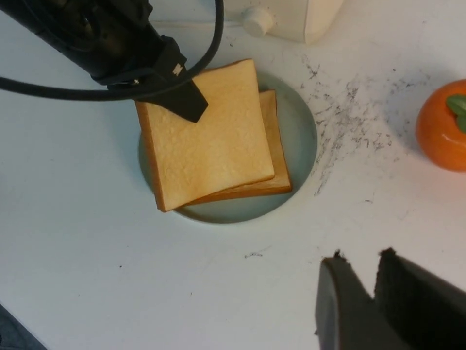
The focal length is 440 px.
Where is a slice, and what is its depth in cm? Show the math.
Location: (208, 154)
Edges: (147, 153), (262, 118)
Apparent span = √((262 − 147)² + (153 − 118)²) = 120 px
Actual span ≈ 12.2 cm
Depth = focal length × actual span / apparent span = 440 × 12.2 / 120 = 44.7 cm
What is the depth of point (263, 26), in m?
0.479
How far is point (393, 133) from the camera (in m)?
0.451
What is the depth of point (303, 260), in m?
0.412
